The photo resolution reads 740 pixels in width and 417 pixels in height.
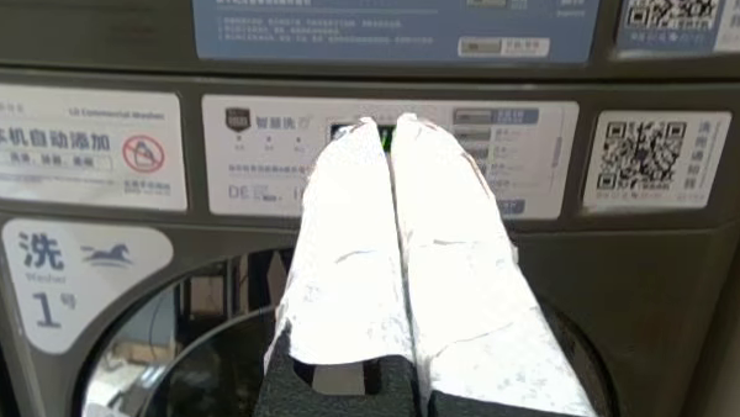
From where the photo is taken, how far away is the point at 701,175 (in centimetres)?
65.2

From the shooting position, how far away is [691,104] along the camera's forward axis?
2.016 feet

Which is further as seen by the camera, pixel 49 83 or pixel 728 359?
pixel 728 359

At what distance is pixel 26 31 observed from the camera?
565mm

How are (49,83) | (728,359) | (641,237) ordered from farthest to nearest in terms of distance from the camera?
(728,359), (641,237), (49,83)

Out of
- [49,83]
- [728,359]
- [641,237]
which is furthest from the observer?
[728,359]

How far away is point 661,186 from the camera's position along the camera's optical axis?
2.148 feet

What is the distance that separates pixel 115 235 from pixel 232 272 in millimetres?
103

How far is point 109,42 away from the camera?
0.568 m

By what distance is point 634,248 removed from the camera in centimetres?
69.1

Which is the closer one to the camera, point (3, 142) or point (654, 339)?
point (3, 142)

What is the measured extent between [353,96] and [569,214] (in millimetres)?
206

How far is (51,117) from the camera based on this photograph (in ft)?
1.979

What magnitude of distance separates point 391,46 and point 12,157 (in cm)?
31.6

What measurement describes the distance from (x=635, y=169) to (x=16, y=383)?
62.3cm

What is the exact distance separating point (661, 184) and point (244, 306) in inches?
14.35

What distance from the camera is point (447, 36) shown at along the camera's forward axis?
56.5 centimetres

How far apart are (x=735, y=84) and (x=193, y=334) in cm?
49.7

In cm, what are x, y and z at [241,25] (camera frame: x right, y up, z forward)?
(-9.3, 13.0, 55.8)

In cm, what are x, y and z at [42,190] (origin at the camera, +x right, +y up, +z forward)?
(-27.1, 1.5, 64.3)

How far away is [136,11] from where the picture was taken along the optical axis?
55.3cm

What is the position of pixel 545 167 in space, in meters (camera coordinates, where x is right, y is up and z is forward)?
(0.133, 0.033, 0.633)
